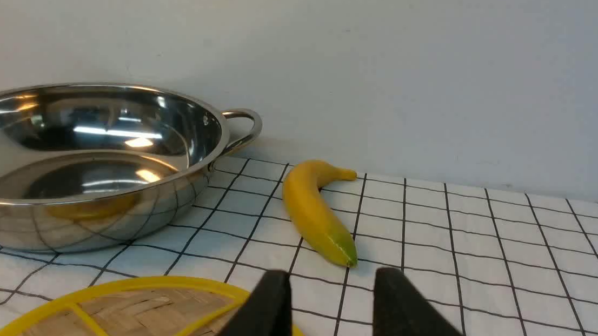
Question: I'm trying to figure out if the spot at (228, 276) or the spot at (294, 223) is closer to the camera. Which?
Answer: The spot at (228, 276).

